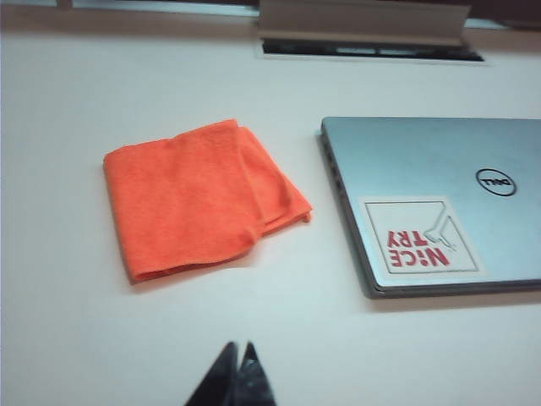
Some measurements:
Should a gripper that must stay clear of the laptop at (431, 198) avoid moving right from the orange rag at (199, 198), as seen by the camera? yes
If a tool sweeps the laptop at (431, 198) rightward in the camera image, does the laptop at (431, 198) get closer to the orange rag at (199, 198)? no
